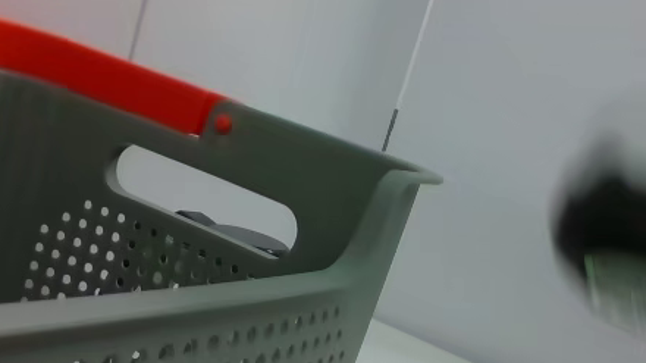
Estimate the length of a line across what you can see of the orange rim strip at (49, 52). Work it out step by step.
Actual size ≈ 2.3 cm
Endpoints: (41, 80), (54, 36)
Size in the image = √((54 − 41)² + (80 − 36)²) = 46 px
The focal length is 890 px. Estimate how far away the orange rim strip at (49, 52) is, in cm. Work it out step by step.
Distance = focal length × actual size / size in the image = 890 × 2.3 / 46 = 44.5 cm
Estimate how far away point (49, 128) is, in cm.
45.1
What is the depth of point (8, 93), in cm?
44.6
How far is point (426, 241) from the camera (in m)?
0.861
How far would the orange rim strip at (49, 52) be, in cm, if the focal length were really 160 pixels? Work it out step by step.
Distance = focal length × actual size / size in the image = 160 × 2.3 / 46 = 8.0 cm
